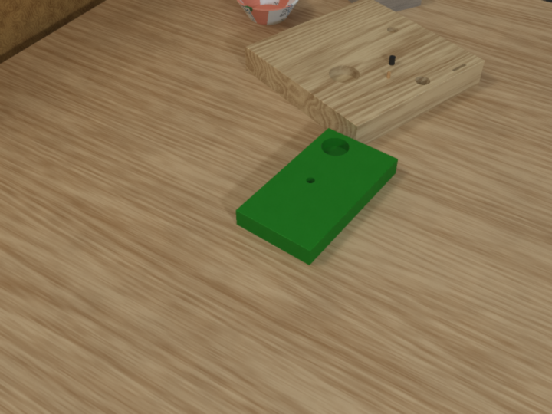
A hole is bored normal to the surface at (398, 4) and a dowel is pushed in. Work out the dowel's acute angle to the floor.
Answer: 0 degrees
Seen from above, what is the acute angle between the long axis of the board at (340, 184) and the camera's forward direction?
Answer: 37 degrees
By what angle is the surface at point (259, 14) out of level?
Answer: 60 degrees
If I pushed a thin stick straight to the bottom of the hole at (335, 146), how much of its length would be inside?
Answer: 12 millimeters
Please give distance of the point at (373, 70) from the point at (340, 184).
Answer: 187 millimeters
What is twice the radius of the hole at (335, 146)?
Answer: 29 millimeters
